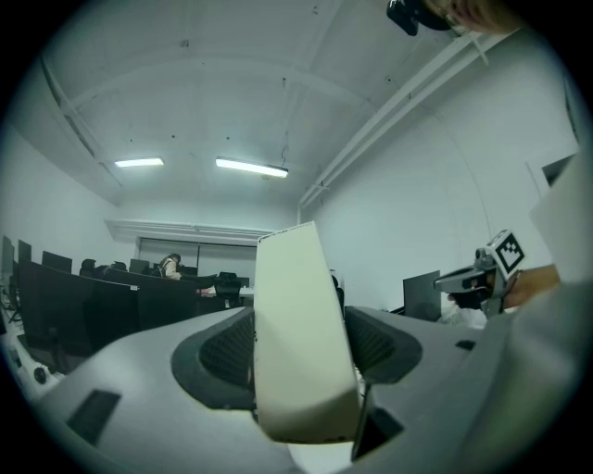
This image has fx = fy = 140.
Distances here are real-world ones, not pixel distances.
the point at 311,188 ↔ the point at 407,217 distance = 182 centimeters
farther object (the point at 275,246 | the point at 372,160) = the point at 372,160
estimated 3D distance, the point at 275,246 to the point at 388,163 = 213 centimeters
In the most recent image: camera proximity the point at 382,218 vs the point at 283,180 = the point at 382,218
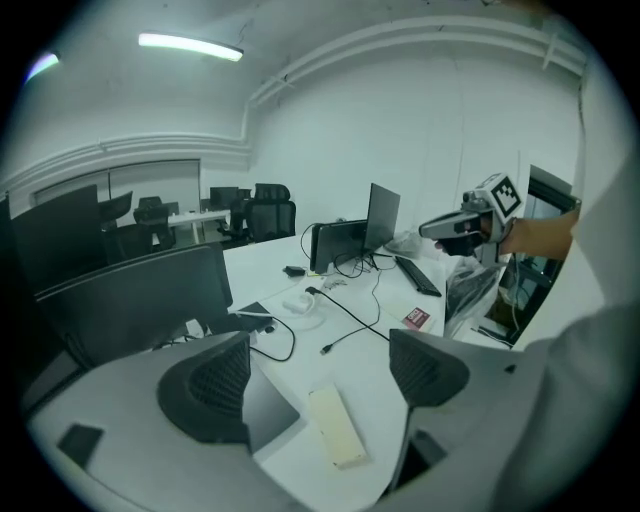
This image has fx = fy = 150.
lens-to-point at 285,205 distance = 138 centimeters
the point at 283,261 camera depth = 87 centimeters
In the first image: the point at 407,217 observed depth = 135 centimeters
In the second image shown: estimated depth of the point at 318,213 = 202 centimeters
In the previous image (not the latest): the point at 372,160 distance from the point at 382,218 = 92 centimeters
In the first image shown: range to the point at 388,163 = 155 centimeters
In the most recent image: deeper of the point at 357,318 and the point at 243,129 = the point at 243,129
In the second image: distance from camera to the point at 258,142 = 247 centimeters
